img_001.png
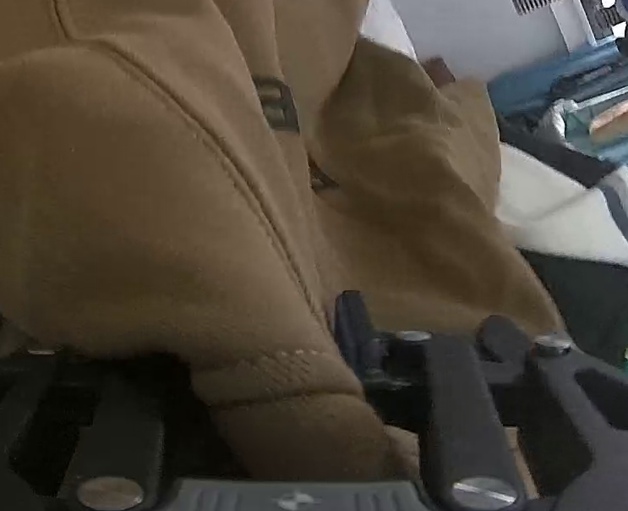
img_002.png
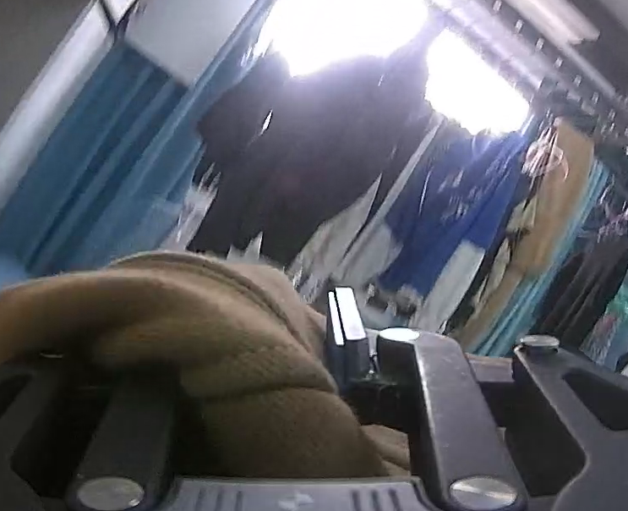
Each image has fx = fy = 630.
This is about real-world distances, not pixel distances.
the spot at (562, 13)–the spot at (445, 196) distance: 1.00 m
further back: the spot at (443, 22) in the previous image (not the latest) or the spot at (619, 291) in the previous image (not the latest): the spot at (443, 22) in the previous image (not the latest)
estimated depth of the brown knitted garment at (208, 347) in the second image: 0.09 m
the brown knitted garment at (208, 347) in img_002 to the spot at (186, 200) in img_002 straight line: 2.51 m
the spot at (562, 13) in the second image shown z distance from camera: 2.35 m
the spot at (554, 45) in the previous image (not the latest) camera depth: 2.68 m
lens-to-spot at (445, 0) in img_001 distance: 2.59 m
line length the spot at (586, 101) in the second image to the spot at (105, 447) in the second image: 2.70 m
